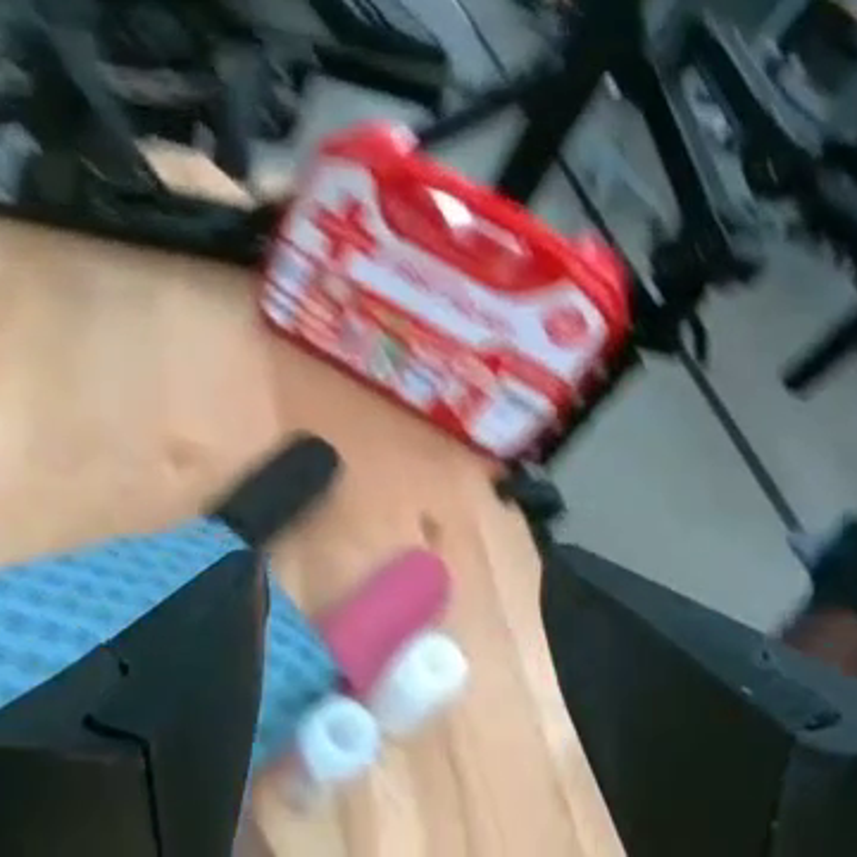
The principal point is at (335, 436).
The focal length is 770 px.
(1) Using camera axes x right, y down, z forward, what displacement in inches would take the gripper's fingertips to the pink roll?
Solution: 0.9, 3.0, 12.7
